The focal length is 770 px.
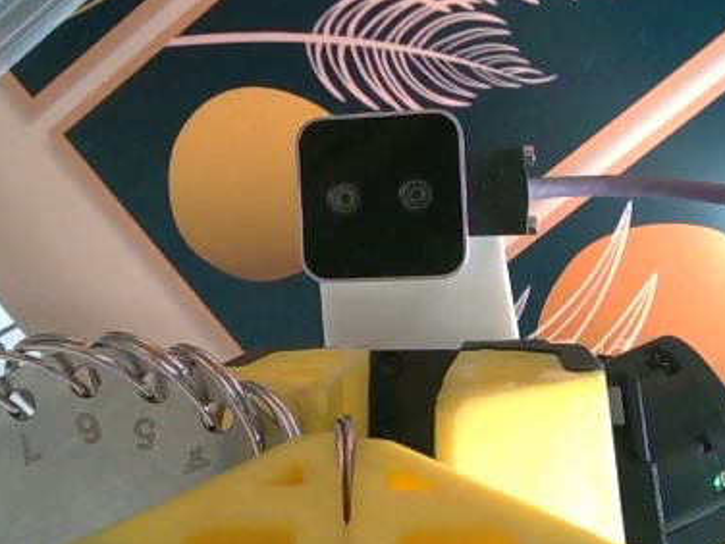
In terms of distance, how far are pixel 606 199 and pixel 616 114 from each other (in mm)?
77

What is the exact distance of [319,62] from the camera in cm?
67.5

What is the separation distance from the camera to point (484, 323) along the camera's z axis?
0.675ft

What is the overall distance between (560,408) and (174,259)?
0.628 metres

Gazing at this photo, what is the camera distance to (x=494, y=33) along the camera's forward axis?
669 millimetres

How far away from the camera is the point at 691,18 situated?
0.665 meters

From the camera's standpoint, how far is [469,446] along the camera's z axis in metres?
0.105

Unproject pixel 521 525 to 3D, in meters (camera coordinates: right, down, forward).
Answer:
(0.015, 0.023, 0.073)

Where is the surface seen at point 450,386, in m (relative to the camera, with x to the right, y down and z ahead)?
(0.013, 0.017, 0.114)

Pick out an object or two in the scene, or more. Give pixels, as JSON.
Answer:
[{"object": "keyring", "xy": [22, 406]}]

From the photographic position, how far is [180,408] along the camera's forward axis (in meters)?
0.111

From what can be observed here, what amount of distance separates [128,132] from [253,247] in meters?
0.157

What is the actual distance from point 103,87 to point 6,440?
0.627 metres

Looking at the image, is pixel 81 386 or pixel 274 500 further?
pixel 81 386

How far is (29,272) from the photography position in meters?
0.708

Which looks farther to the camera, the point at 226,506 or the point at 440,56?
the point at 440,56

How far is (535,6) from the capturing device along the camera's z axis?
66.4 centimetres

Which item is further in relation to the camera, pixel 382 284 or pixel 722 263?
pixel 722 263
